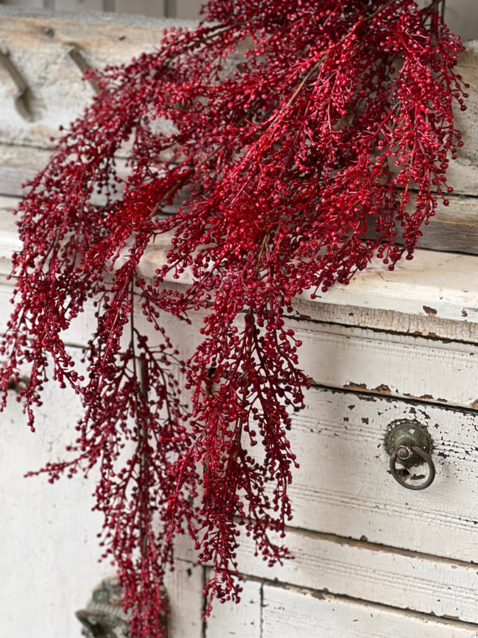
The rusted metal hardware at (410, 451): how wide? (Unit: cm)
3.7 cm.

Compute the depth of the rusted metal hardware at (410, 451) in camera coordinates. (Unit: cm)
97.9 cm.

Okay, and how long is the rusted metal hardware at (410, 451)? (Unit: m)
0.063 m.

